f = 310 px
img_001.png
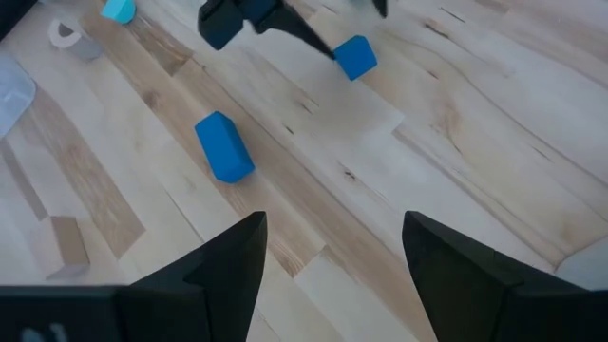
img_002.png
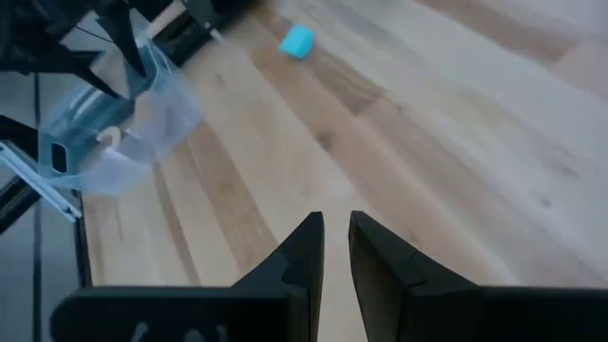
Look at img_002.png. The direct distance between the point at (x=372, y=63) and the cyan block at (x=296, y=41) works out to 9.5cm.
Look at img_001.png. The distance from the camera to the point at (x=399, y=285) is 25.2cm.
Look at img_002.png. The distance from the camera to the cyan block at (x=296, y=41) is 35.1cm.
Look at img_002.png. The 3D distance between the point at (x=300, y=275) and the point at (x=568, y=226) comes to 22.0cm.
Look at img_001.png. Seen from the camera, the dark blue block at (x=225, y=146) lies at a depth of 28.5cm.
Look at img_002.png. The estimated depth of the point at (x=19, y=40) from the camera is 27.7cm.
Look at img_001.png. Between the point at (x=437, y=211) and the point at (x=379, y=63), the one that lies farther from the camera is the point at (x=379, y=63).
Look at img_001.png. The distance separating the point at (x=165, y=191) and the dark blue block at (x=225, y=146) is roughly 9.8cm.
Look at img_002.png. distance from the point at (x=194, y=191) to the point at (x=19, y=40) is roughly 20.7cm
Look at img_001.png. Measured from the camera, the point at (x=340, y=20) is 31.5cm away.
